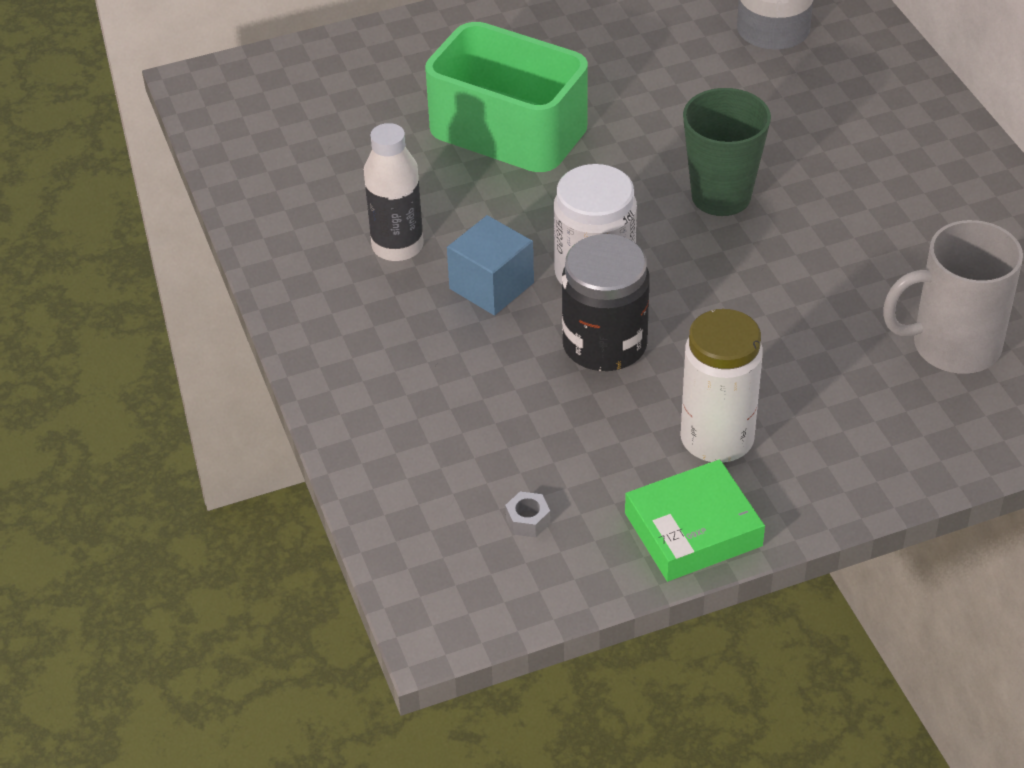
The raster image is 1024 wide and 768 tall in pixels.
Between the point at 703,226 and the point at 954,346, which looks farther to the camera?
the point at 703,226

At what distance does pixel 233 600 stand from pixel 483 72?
1.031 m

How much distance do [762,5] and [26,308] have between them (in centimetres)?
155.3

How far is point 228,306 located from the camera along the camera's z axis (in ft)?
8.499

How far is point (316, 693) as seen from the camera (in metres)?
2.635

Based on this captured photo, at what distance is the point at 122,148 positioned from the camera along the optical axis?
134.03 inches

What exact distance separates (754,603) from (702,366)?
1.189 m

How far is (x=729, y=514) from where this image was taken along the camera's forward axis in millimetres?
1590

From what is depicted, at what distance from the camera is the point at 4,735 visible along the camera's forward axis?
260.2cm

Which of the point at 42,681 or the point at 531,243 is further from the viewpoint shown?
the point at 42,681

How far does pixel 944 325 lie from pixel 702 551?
0.310 metres

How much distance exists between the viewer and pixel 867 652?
8.719ft

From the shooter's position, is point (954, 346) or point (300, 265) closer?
point (954, 346)

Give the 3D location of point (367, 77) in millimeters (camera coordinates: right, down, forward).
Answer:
(-147, -313, 2025)

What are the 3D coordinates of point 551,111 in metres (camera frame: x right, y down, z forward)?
(0.037, -0.256, 1.868)

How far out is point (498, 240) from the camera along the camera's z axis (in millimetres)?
1775

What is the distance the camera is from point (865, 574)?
8.605 feet

